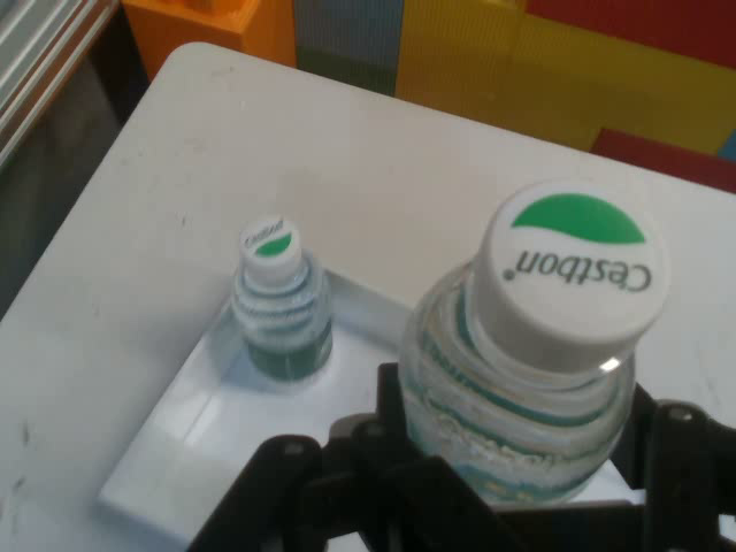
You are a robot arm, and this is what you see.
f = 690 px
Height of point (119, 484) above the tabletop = 7.8 cm.
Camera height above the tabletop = 51.1 cm.
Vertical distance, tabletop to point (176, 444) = 1.5 cm.
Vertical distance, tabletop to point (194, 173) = 0.0 cm.
